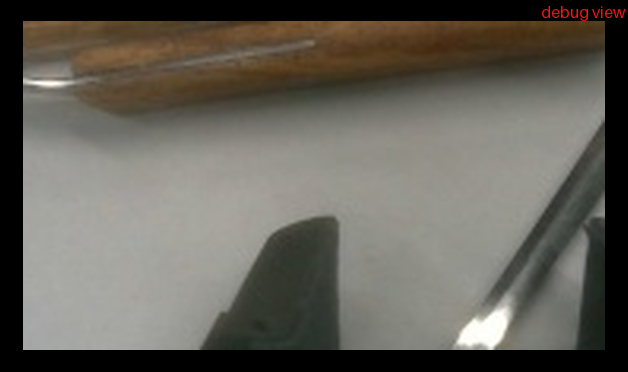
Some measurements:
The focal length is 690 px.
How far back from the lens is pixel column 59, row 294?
Roughly 4.7 inches
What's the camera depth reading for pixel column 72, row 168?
Roughly 5.1 inches
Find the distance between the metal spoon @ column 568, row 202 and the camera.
Roughly 4.5 inches
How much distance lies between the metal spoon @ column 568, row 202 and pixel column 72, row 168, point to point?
Roughly 3.5 inches
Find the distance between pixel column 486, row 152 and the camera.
Roughly 4.8 inches
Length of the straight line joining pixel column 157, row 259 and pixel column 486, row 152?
Roughly 2.4 inches
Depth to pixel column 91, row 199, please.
Roughly 5.0 inches
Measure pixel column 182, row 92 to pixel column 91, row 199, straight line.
Roughly 1.0 inches
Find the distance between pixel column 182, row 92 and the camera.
Roughly 4.9 inches
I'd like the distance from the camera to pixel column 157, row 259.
Roughly 4.7 inches
